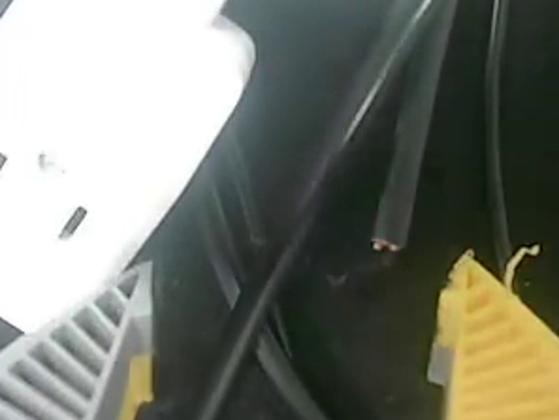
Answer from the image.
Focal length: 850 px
closer one (point x=326, y=258, point x=541, y=364): Point x=541, y=364
measured depth of point x=57, y=221: 11.1 cm
point x=138, y=198 distance from lens: 10.9 cm
depth at point x=132, y=130: 10.6 cm
